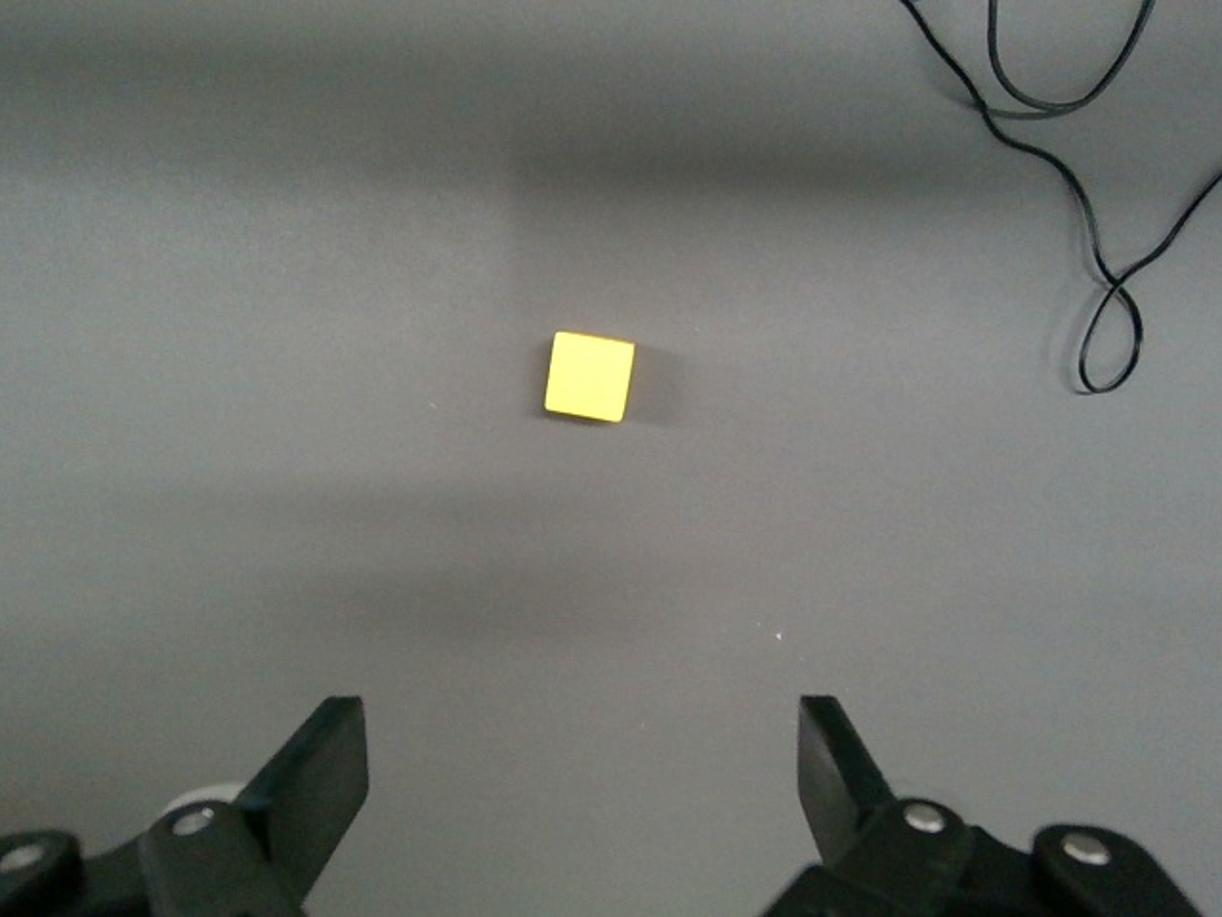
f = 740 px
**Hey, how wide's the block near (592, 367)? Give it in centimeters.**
5.0 cm

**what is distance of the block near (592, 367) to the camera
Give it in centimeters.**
46.6 cm

